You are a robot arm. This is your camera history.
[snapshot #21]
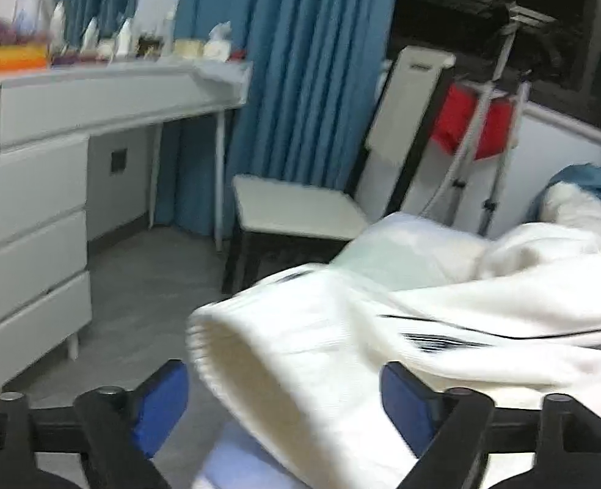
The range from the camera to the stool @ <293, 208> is 140cm.
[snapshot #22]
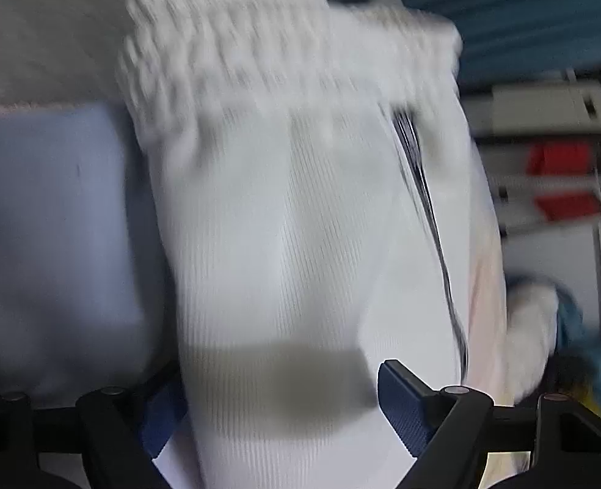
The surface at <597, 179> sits 115cm from the camera.
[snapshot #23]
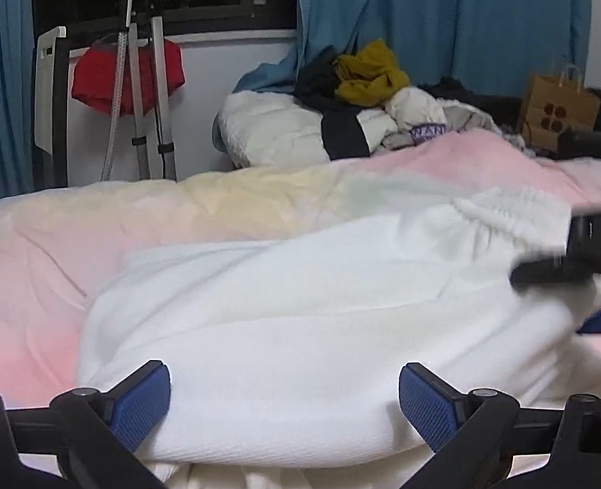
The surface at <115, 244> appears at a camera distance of 46cm.
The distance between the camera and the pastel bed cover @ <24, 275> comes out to 40cm.
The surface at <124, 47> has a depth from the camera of 121cm.
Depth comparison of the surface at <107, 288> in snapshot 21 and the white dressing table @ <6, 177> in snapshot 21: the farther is the surface at <107, 288> in snapshot 21.
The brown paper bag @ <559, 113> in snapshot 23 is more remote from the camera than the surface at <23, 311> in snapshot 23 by 115cm.
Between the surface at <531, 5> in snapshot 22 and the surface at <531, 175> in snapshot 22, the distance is 61cm.
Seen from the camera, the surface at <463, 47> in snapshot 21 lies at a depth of 164cm.
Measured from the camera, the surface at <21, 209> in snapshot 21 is 83cm away.
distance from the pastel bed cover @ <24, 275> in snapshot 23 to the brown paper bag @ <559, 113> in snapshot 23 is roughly 178cm
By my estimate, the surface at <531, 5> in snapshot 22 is 129cm from the camera.
